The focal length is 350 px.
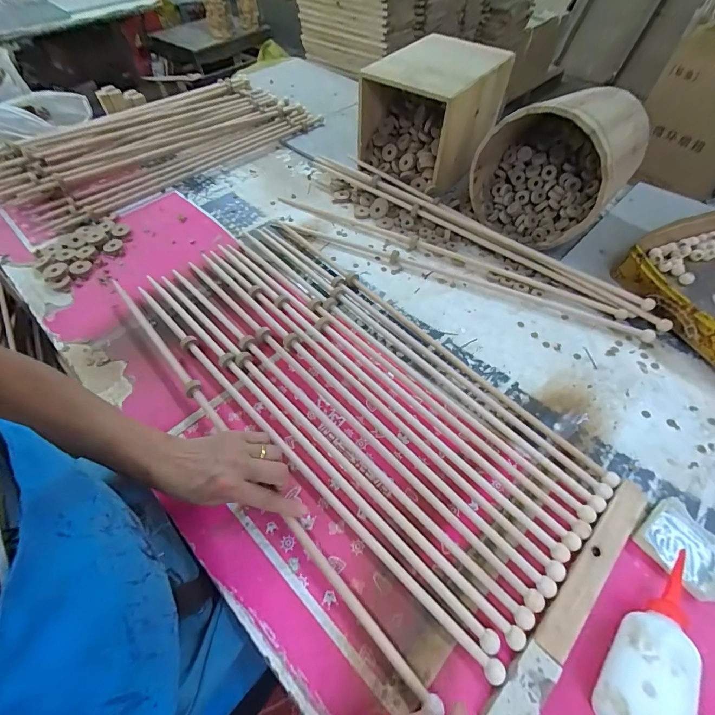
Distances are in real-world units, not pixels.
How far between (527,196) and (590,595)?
62.0 centimetres

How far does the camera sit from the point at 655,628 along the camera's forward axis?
0.311 meters

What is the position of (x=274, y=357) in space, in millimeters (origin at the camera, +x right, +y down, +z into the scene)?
(-128, 0, 543)

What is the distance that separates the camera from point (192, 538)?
1.298 ft

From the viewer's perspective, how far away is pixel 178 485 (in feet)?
1.189

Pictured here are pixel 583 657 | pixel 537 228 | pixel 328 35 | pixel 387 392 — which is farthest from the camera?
pixel 328 35

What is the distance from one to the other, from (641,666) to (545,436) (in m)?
0.227

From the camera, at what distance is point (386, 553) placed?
386 millimetres

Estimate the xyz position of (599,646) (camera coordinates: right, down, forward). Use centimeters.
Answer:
(23.5, 28.1, 34.3)

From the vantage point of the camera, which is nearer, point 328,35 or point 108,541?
point 108,541

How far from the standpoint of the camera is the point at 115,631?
0.719 ft

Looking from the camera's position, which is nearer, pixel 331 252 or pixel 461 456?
pixel 461 456

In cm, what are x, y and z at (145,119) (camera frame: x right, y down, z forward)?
(-53.5, -60.1, 89.4)

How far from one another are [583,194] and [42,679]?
83.0 centimetres

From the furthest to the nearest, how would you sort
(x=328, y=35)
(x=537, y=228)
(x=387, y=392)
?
1. (x=328, y=35)
2. (x=537, y=228)
3. (x=387, y=392)

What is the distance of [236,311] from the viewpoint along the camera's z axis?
584 mm

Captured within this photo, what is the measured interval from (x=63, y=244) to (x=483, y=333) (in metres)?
0.797

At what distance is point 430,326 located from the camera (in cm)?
57.2

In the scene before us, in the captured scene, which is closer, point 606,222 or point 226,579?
point 226,579

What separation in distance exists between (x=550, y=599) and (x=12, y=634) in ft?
1.370

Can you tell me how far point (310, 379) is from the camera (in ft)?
1.693

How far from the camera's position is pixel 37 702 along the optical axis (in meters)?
0.169

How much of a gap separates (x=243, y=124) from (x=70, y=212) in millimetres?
455
